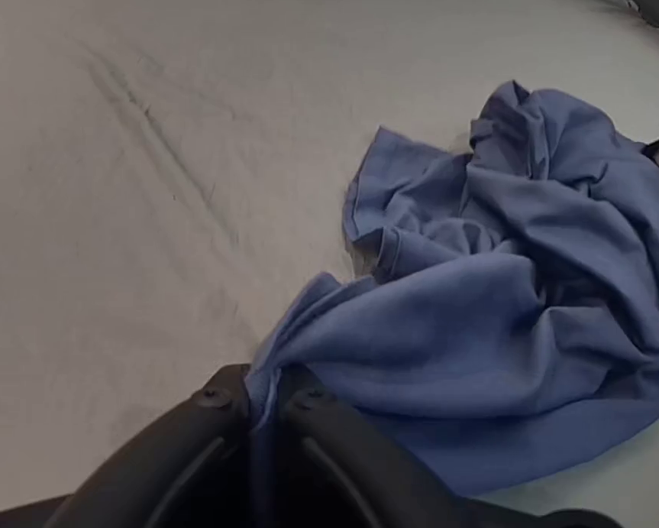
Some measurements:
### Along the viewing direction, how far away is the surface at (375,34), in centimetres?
50.7 centimetres.

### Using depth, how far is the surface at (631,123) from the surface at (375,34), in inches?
14.6 inches.

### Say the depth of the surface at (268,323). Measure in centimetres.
23.7 centimetres.

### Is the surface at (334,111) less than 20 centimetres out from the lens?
No.

